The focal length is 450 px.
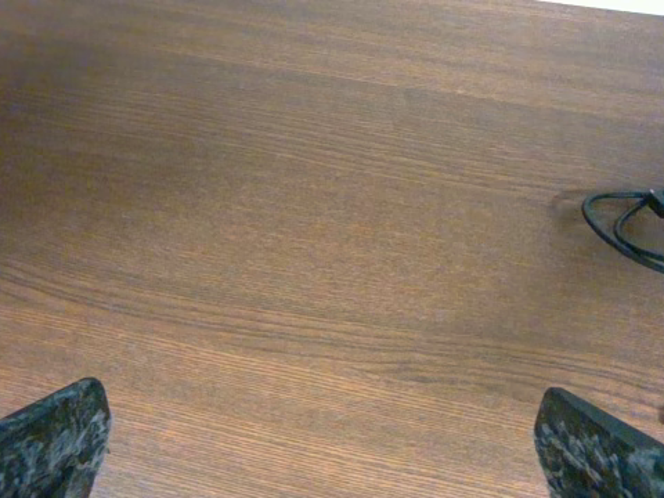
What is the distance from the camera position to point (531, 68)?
1.469 feet

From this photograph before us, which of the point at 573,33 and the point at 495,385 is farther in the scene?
the point at 573,33

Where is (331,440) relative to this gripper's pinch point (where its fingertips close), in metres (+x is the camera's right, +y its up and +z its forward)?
(0.001, -0.102, 0.222)

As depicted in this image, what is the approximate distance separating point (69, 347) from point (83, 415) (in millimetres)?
306

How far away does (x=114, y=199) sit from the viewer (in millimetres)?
395

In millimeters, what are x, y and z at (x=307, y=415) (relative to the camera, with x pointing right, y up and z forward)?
(-18, -120, 324)

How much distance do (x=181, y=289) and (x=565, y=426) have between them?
0.32 metres

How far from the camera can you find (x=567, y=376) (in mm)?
332

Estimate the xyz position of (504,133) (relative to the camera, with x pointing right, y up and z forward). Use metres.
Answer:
(0.161, 0.108, 0.418)

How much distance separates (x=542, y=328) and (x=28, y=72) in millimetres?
543

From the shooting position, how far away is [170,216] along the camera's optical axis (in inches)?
15.25

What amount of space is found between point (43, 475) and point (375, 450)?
273 millimetres

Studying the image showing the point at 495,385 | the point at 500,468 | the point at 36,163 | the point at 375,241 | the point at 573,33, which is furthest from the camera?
the point at 573,33

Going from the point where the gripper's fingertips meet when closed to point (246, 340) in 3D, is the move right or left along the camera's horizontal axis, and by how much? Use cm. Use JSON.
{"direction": "left", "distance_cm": 6.4}

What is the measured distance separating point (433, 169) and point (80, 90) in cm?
35.5

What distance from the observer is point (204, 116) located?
16.91 inches

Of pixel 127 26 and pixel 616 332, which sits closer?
pixel 616 332

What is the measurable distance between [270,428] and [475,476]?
14.6 centimetres

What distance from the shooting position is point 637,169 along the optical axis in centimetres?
40.1

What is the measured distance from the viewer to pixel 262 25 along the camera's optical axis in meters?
0.48

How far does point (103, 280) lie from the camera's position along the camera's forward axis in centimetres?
36.5

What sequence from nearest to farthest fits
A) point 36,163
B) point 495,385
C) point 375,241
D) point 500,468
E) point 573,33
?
point 500,468
point 495,385
point 375,241
point 36,163
point 573,33

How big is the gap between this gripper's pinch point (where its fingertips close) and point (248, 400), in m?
0.25

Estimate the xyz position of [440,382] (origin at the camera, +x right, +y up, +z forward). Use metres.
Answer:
(0.080, -0.099, 0.332)

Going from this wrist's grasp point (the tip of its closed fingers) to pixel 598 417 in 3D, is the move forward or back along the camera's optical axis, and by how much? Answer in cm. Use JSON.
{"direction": "back", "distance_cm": 1.7}

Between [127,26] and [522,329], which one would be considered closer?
[522,329]

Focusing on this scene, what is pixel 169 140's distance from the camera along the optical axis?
0.42 metres
